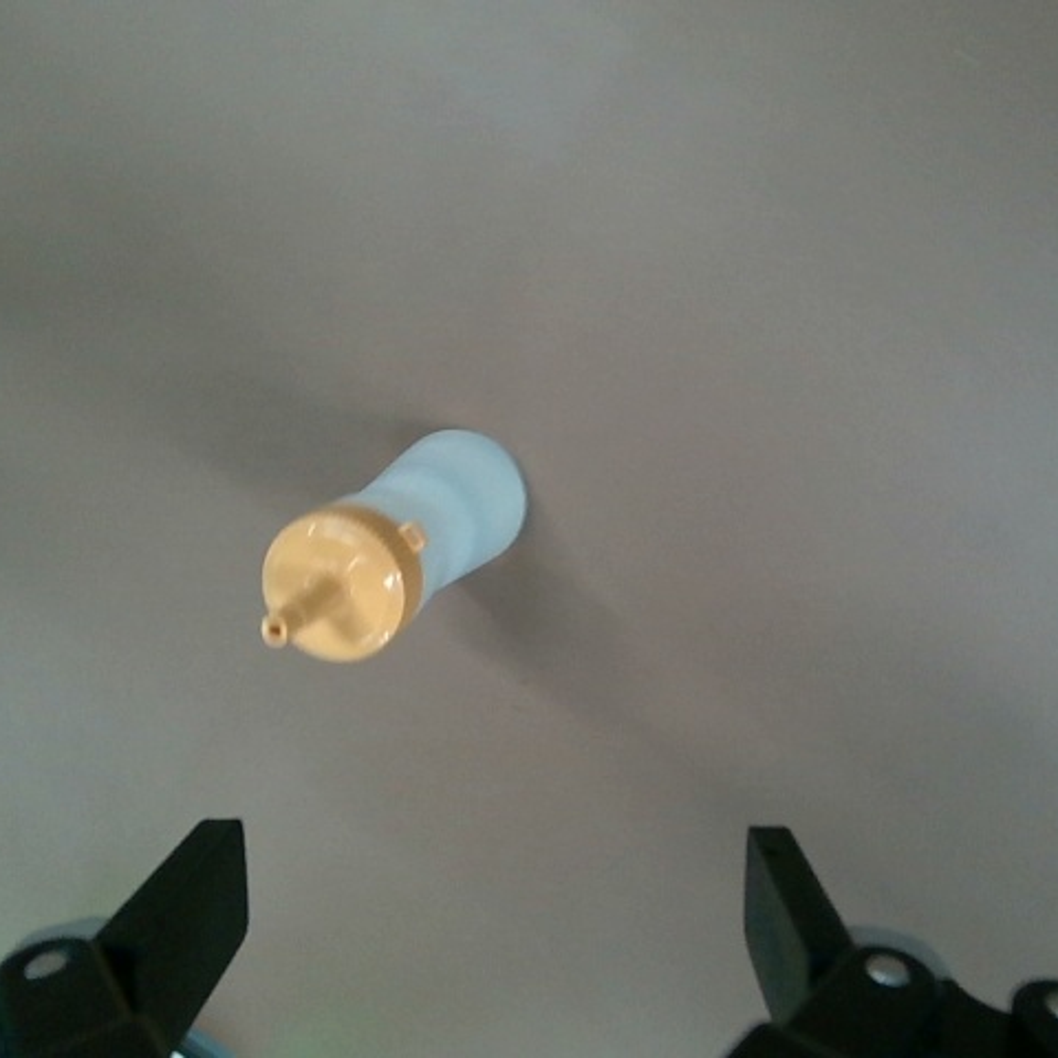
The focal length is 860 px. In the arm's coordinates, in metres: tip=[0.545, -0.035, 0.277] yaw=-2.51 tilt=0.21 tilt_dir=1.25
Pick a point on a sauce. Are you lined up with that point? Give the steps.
Sauce: pixel (391, 552)
Where the gripper would land: (624, 525)
Offset right in the picture ≈ -0.066 m
Offset up in the picture ≈ 0.023 m (measured in the arm's xy plane; from this camera angle, the point appears below the landing spot)
Picture right, in the arm's axes = (cos(yaw), sin(yaw)) = (cos(-2.51), sin(-2.51)) = (-0.807, -0.590)
Picture up, in the arm's axes = (-sin(yaw), cos(yaw)) = (0.590, -0.807)
Move = offset right × picture right + offset up × picture up = -0.066 × (-0.807, -0.590) + 0.023 × (0.590, -0.807) = (0.067, 0.020) m
New position = tip + move = (0.545, -0.035) + (0.067, 0.020) = (0.612, -0.015) m
Distance to move = √(0.067² + 0.020²) = 0.070 m
Lined up (within 0.02 m)? 0.070 ≥ 0.02, so no
